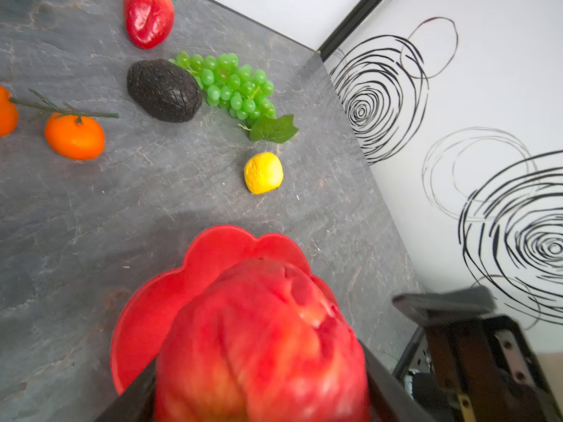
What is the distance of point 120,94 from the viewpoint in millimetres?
262

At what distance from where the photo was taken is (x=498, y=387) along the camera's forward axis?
190mm

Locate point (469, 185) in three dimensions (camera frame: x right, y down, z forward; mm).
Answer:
(436, -56, 585)

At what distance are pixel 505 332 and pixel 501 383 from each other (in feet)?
0.122

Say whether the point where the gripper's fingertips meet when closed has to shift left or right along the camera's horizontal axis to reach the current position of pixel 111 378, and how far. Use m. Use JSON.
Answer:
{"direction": "left", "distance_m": 0.128}

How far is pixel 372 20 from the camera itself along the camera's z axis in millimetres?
670

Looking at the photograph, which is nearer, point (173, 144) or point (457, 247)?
point (173, 144)

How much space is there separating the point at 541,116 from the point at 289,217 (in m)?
0.539

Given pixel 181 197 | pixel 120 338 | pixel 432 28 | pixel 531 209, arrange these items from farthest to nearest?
pixel 432 28, pixel 531 209, pixel 181 197, pixel 120 338

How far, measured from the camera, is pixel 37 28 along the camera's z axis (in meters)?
0.226

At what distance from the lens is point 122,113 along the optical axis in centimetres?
25.5

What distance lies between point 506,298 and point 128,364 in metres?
0.752

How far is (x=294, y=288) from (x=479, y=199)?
2.226ft

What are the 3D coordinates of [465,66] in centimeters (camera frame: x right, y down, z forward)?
(40.7, -30.0, 56.1)

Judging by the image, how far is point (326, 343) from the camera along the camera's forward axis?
0.198 ft

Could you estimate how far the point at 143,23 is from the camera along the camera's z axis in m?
0.284

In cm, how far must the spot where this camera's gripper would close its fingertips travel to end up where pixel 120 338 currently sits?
12.0

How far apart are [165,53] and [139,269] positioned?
0.935 ft

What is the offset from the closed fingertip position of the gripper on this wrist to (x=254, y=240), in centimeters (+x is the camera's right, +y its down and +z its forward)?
(-2.3, -2.2, 16.2)

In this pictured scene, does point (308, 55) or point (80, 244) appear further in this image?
point (308, 55)

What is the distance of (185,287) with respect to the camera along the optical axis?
213mm

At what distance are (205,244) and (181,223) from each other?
0.193ft

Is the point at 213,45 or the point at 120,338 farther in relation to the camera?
the point at 213,45

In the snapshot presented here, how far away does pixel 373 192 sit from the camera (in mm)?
621

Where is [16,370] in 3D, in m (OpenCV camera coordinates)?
(-0.180, 0.101, 0.145)

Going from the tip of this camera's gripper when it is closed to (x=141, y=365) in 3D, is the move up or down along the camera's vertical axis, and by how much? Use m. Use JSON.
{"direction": "down", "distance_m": 0.051}

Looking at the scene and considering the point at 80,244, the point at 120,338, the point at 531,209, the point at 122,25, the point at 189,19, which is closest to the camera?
the point at 120,338
